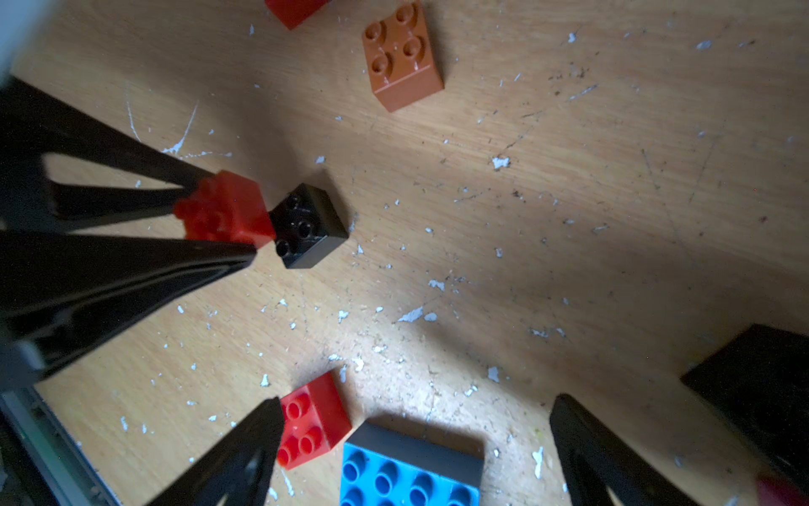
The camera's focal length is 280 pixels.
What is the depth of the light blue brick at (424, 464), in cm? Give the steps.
Physical size ≈ 6.3 cm
Edges: (343, 464), (483, 464)
Apparent size = 483 - 343 = 140 px
Depth = focal length * physical size / apparent size = 280 * 6.3 / 140 = 12.6 cm
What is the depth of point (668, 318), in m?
0.109
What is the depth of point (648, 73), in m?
0.115
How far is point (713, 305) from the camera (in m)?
0.105
